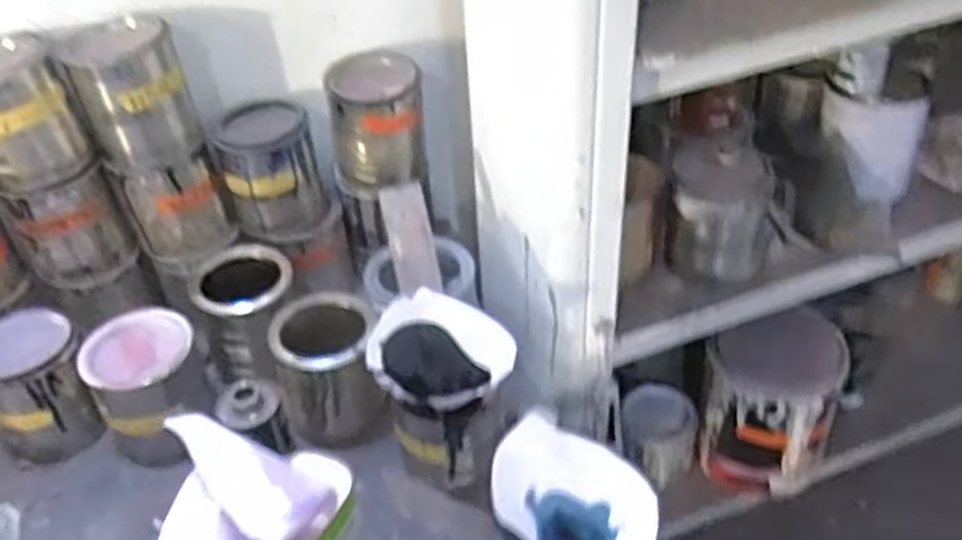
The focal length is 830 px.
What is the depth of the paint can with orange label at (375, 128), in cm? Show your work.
Edge pixels: (373, 49), (373, 190)
Real span ≈ 15.5 cm
Span in pixels = 190 - 49 = 141 px
Distance = focal length × real span / span in pixels = 830 × 15.5 / 141 = 91.2 cm
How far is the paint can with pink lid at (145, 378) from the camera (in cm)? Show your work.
Edge pixels: (114, 317), (185, 459)
Real span ≈ 15.6 cm
Span in pixels = √((185 - 114)² + (459 - 317)²) = 159 px
Distance = focal length × real span / span in pixels = 830 × 15.6 / 159 = 81.4 cm
